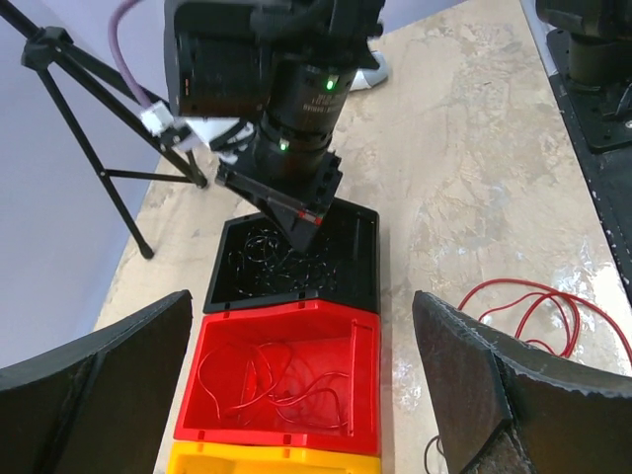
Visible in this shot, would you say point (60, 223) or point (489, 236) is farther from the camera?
point (60, 223)

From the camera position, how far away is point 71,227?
2.151 ft

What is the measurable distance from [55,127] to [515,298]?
0.760 metres

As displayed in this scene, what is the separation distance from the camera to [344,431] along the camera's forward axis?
0.354 metres

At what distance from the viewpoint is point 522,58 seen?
48.6 centimetres

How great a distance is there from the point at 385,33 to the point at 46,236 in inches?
26.26

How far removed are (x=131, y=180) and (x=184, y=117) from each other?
0.612 metres

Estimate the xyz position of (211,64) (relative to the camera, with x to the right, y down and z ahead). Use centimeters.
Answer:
(-6.1, -9.7, 21.2)

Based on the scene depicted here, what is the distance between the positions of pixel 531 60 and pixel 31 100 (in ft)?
2.520

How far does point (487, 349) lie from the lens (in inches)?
3.54

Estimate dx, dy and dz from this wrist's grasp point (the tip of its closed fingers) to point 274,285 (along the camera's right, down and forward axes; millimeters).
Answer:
(-49, 30, 310)

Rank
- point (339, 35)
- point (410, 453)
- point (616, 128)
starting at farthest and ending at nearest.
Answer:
point (616, 128) > point (410, 453) > point (339, 35)

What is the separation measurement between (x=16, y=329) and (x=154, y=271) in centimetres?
20.4

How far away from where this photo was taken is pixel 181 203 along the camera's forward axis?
68.5 centimetres

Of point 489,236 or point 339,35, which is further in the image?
point 489,236

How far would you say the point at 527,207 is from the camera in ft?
1.262

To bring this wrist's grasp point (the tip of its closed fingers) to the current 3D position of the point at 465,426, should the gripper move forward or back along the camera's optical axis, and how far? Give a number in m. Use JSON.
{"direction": "back", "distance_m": 0.051}

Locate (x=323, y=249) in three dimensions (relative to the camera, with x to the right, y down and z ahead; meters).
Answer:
(0.001, 0.011, 0.454)

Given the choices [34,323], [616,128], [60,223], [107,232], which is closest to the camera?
[616,128]

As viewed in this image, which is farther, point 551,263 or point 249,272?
point 249,272

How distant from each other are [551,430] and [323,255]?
393 millimetres

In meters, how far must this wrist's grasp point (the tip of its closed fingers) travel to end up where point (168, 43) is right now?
0.163

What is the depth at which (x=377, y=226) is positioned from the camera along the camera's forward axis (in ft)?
1.393

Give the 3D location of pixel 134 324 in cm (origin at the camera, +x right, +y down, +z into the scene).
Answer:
(-5.3, 2.4, 10.8)

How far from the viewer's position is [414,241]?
42.6 centimetres

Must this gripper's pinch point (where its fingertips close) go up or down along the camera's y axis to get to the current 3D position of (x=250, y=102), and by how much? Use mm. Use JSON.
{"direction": "up", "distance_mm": 108}

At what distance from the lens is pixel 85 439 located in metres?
0.080
